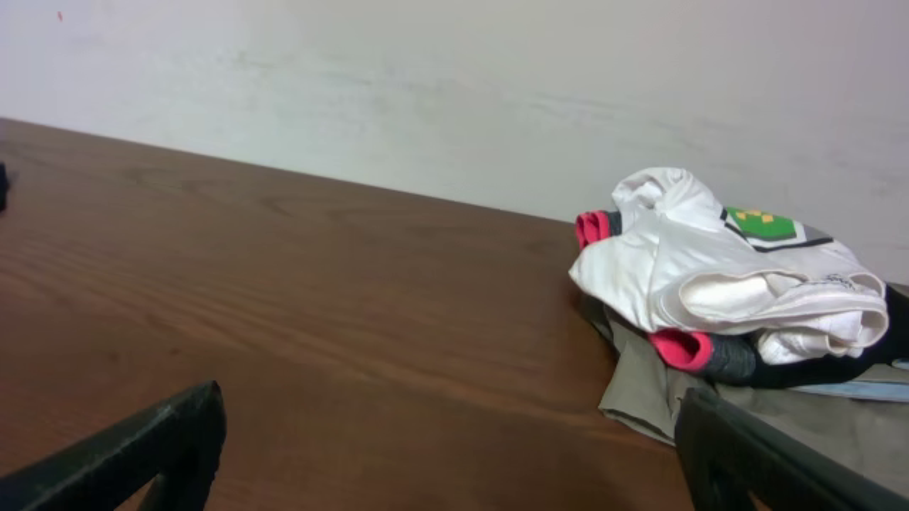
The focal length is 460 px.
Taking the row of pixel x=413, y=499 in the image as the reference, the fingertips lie above it.
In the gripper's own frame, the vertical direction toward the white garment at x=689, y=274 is down.
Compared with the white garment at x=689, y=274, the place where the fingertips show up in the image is lower.
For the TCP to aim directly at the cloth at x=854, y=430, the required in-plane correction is 26.2 centimetres to the right and 15.7 centimetres down.
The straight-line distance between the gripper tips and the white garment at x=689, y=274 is 29.8 centimetres.
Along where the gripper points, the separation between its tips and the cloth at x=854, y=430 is 15.3 centimetres.
